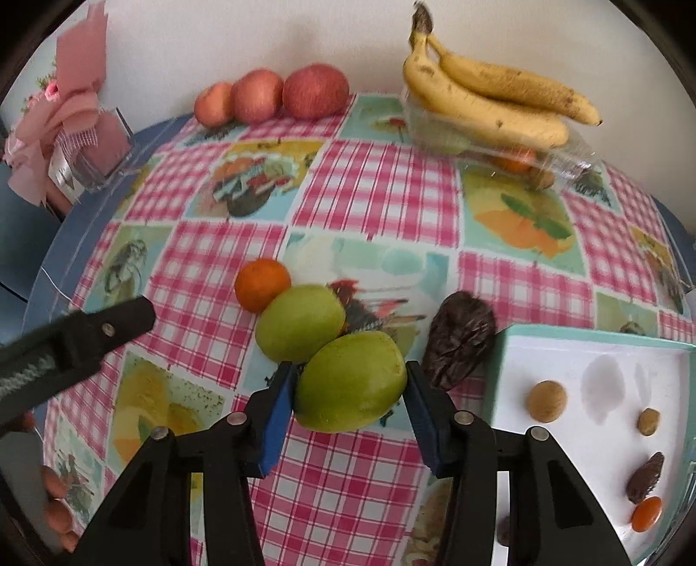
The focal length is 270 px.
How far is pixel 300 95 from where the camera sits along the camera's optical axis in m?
0.225

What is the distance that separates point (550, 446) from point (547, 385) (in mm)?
78

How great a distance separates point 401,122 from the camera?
0.247 m

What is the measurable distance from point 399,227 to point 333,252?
0.162ft

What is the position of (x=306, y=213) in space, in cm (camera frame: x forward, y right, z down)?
(19.5, -3.0, -6.5)

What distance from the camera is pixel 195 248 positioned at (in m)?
0.199

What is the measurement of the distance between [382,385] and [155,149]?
0.479 metres

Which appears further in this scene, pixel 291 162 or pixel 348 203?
pixel 291 162

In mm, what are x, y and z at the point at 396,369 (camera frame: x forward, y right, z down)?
(98, 19, 27)

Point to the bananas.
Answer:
[492,105]

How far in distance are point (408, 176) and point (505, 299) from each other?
0.409 feet

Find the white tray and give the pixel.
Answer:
(587, 362)

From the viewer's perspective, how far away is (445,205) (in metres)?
0.184

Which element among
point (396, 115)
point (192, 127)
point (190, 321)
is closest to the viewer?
point (190, 321)

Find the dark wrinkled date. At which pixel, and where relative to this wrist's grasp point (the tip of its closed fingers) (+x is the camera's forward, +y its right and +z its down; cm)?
(459, 338), offset (-0.4, 5.5, -1.7)

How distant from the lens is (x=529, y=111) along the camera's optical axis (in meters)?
0.151

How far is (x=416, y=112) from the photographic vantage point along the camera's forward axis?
16.5cm

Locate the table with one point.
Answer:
(392, 200)

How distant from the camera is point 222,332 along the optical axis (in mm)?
169

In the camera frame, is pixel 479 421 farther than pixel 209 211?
No

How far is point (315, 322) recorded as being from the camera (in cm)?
13.2

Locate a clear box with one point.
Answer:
(566, 157)
